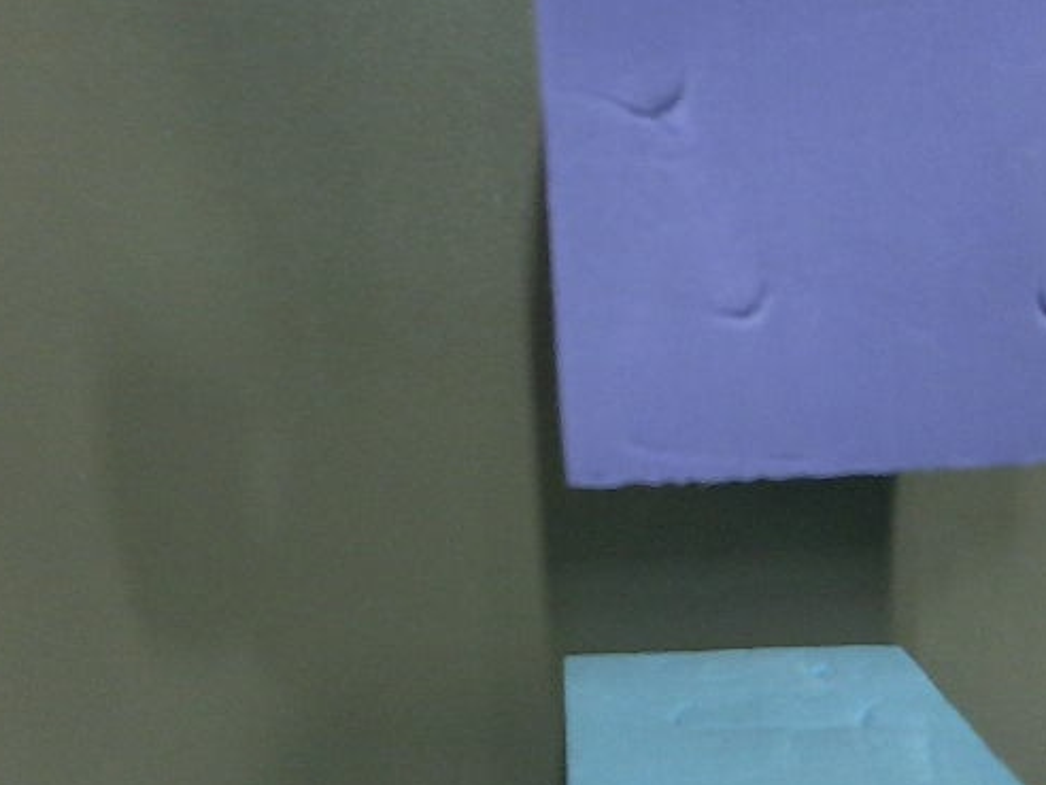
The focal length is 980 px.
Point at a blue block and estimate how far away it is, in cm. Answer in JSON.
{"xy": [732, 758], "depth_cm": 13.9}
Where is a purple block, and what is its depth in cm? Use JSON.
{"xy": [813, 141], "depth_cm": 11.1}
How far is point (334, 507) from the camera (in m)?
0.172
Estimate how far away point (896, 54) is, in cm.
11.1
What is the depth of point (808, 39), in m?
0.110
